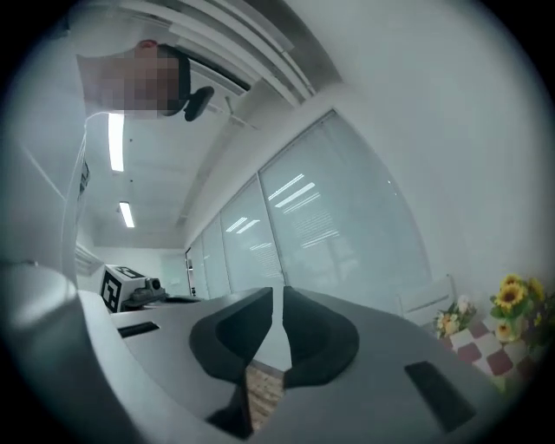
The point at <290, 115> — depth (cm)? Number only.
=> 115.6
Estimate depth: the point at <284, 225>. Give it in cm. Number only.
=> 116.7
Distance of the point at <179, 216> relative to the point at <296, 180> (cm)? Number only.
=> 306.4
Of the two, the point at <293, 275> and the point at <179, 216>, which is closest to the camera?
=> point at <293, 275>
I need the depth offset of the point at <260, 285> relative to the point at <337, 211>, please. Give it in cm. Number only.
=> 41.3
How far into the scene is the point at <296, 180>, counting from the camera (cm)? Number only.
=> 111.7
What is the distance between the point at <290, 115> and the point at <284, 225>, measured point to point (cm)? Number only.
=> 115.2
